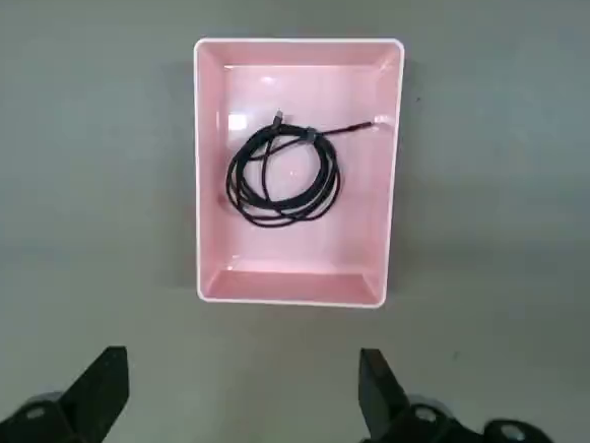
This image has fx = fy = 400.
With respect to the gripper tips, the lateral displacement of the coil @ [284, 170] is 2.7 cm to the right.
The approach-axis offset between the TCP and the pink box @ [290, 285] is 40.4 cm.
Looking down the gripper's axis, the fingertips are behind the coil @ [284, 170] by 43.7 cm.
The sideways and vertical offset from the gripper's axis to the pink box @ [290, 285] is 3.6 cm to the right and 8.4 cm down.
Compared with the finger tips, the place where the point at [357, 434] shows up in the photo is lower.
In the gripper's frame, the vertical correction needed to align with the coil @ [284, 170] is 8.0 cm up.
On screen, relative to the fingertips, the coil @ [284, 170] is higher.
